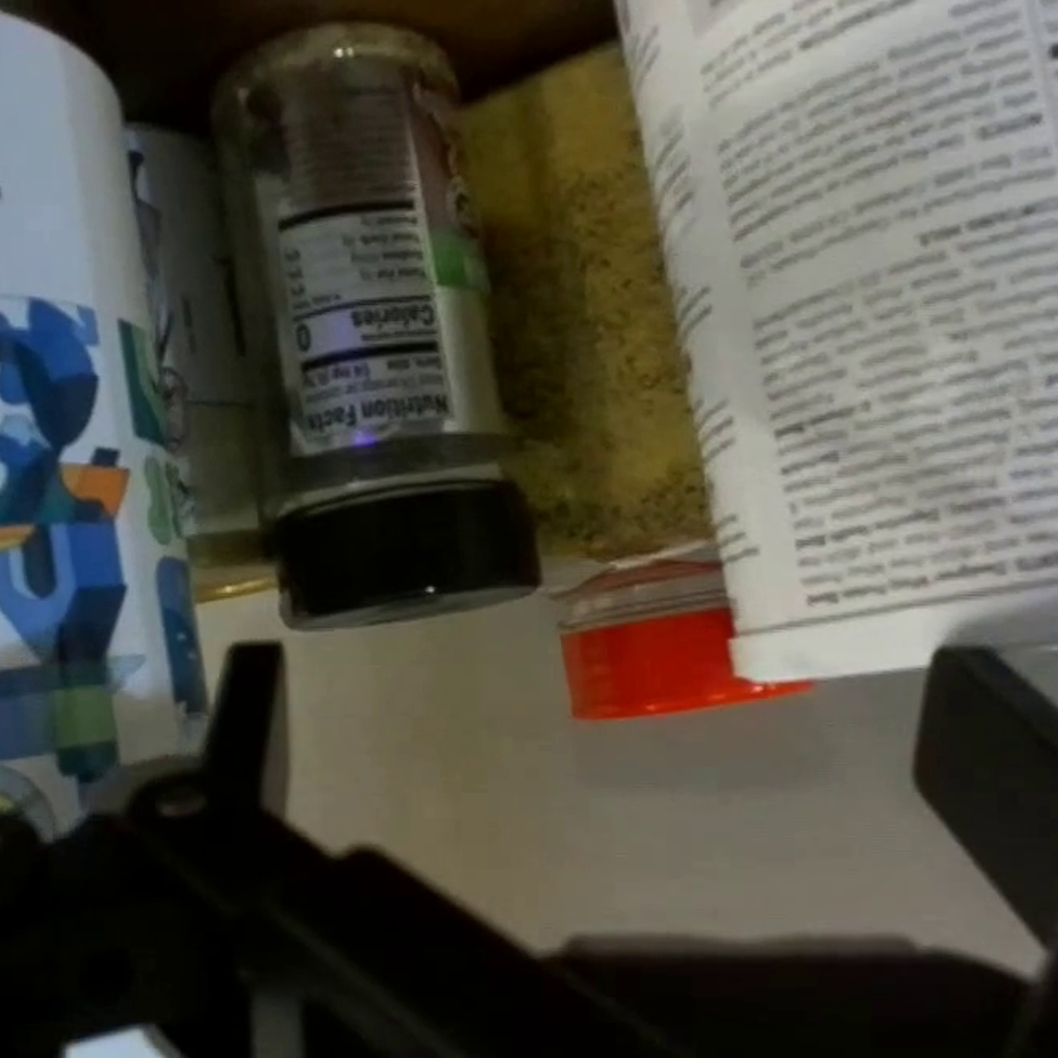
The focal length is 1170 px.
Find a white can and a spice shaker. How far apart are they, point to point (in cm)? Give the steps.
White can: pixel (1049, 397), depth ≈ 15.7 cm
Spice shaker: pixel (403, 537), depth ≈ 23.1 cm
Gap in the image plane ≈ 8.7 cm
Depth gap = 23.1 - 15.7 = 7.4 cm
Straight-line distance = √(gap in the image plane² + depth gap²) = √(8.7² + 7.4²) = 11.4 cm
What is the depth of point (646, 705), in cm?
25.1
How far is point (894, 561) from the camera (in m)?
0.167
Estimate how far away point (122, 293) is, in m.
0.205
